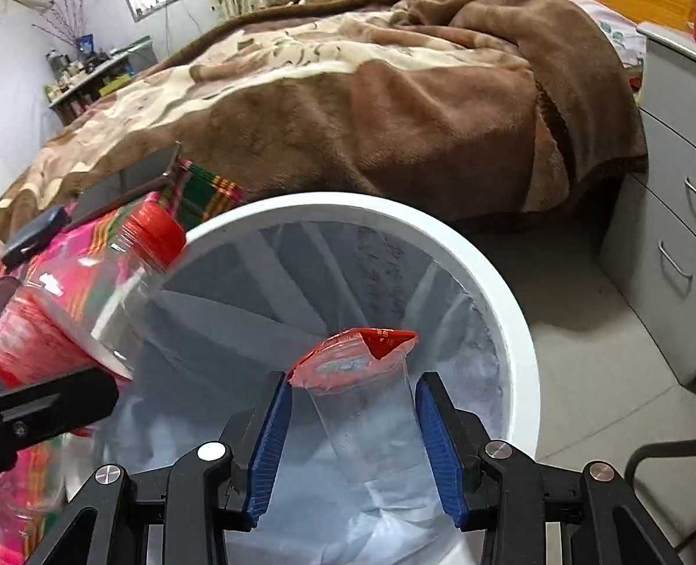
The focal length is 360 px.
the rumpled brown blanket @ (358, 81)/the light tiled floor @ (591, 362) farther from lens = the light tiled floor
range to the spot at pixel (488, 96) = 46.7 cm
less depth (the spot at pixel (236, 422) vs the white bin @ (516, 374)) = the spot at pixel (236, 422)
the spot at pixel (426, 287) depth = 19.8 cm
